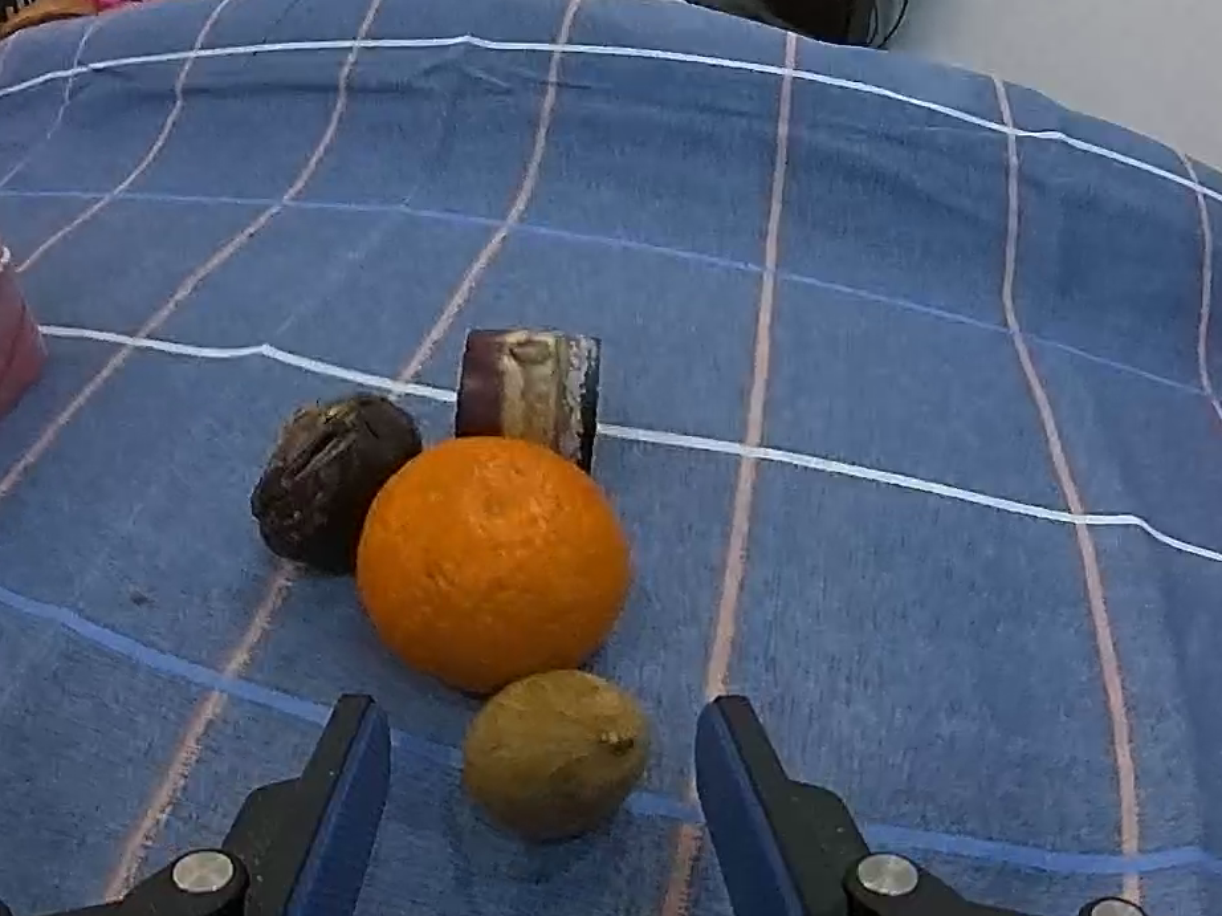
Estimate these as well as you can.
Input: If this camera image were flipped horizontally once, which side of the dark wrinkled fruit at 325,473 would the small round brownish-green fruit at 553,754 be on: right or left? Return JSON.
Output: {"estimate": "left"}
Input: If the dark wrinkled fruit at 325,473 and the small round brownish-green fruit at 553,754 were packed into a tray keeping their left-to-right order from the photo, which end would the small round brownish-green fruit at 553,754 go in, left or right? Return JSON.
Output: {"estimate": "right"}
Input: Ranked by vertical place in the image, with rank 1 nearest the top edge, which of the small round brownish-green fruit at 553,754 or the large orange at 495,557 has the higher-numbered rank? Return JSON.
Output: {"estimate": "the small round brownish-green fruit"}
